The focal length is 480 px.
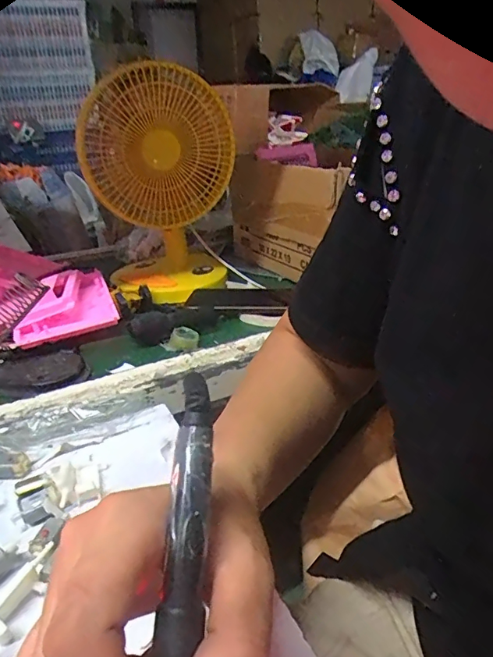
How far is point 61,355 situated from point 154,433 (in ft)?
0.644

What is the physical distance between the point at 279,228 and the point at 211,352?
0.849 feet

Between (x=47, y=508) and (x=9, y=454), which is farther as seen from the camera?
(x=9, y=454)

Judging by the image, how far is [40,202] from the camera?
1754 mm

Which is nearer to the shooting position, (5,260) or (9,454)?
(9,454)

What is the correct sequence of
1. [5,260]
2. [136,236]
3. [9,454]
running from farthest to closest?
[136,236]
[5,260]
[9,454]

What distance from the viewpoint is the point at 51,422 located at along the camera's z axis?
0.458 m

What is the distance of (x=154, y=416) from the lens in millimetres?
473

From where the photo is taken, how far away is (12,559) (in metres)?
0.329

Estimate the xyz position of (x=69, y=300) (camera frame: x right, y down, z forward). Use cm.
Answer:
(-23.5, -3.8, 63.8)

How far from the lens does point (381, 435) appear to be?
89.1cm

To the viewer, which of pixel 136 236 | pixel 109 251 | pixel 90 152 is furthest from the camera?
pixel 109 251

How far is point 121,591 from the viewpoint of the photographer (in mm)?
146

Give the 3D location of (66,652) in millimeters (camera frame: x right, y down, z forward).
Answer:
(-50, 90, 134)

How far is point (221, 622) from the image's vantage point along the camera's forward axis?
15.7cm

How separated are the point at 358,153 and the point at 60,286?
0.500m

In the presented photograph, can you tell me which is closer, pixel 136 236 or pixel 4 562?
pixel 4 562

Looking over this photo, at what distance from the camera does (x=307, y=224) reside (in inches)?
26.87

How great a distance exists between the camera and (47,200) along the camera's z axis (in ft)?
5.951

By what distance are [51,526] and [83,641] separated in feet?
0.743

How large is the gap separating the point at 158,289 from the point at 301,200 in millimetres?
247

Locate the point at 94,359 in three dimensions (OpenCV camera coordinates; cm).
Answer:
(-17.9, 3.6, 56.7)

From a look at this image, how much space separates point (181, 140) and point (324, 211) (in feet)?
0.730
